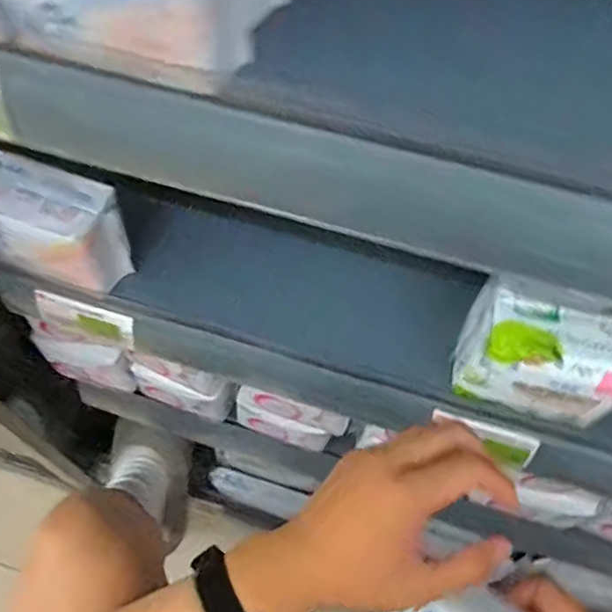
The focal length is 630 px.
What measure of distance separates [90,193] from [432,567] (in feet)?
1.105

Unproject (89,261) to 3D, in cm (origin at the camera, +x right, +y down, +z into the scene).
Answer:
(-16.6, -3.4, 47.6)

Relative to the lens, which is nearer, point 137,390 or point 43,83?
point 43,83

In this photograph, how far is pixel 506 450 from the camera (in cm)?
48.8

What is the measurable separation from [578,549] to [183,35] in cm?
75.7

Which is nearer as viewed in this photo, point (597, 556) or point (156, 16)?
point (156, 16)

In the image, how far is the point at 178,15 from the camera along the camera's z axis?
9.87 inches

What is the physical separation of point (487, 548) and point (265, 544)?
0.133 m

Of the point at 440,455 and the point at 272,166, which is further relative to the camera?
the point at 272,166

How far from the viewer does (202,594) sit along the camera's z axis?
371 millimetres

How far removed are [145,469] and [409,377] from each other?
0.479 meters

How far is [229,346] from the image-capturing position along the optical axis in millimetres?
520

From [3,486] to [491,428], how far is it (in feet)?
3.253

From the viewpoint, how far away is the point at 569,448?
18.74 inches

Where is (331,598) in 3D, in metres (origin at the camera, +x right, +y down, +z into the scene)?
(0.015, 0.172, 0.362)

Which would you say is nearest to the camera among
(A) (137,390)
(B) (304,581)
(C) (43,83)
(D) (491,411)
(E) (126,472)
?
(C) (43,83)

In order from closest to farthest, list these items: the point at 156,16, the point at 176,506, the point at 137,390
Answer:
1. the point at 156,16
2. the point at 137,390
3. the point at 176,506

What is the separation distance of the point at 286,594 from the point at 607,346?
25.7 centimetres

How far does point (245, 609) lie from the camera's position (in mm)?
354

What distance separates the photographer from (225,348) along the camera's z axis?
20.72 inches

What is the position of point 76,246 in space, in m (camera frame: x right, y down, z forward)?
(-0.165, -0.042, 0.446)

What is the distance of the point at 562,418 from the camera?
46.4 centimetres

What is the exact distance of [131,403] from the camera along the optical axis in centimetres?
80.9
